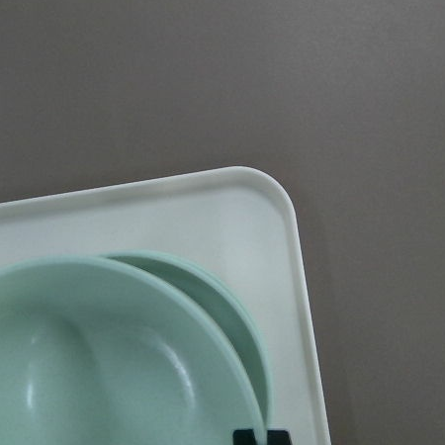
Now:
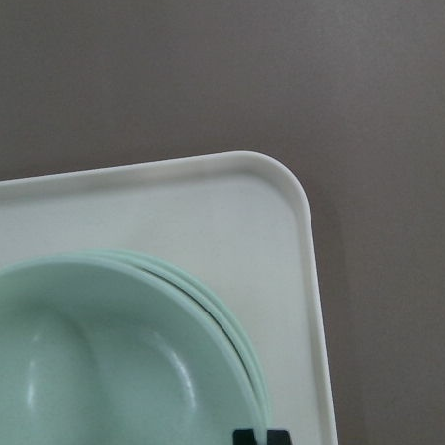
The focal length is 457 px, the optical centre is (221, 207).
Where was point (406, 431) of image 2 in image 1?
[386, 405]
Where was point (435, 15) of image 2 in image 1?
[400, 43]
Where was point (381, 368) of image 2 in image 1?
[362, 351]
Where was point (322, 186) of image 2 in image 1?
[307, 194]
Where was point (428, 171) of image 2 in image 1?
[397, 179]
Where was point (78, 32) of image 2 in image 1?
[89, 65]
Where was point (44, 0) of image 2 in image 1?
[58, 38]
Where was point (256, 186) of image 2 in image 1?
[249, 196]
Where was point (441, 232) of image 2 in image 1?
[410, 232]
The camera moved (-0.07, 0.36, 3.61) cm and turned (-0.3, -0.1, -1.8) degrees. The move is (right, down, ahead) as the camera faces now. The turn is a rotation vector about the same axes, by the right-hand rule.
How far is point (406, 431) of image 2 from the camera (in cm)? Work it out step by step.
Match in image 1: (386, 405)
Lens distortion: small
Without the rotation = (386, 405) rotated by (0.3, 0.1, 1.8) degrees = (380, 407)
Parallax in x = 380 - 406 = -26 px
Pixels from centre = 380 - 221 = 159 px
Depth = (focal length · move right - pixels from centre · move ahead) / parallax = (457 · (-0.07) - 159 · 3.61) / (-26) = (-31.99 - 573.99) / (-26) = -605.98 / (-26) = 23.3 cm
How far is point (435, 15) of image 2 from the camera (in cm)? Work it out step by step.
Match in image 1: (400, 43)
Lens distortion: small
Without the rotation = (400, 43) rotated by (0.3, 0.1, 1.8) degrees = (406, 46)
Parallax in y = 46 - 15 = 31 px
Pixels from centre = 46 - 207 = -161 px
Depth = (focal length · move down - pixels from centre · move ahead) / parallax = (457 · 0.36 - (-161) · 3.61) / 31 = (164.52 - (-581.21)) / 31 = 745.73 / 31 = 24.1 cm
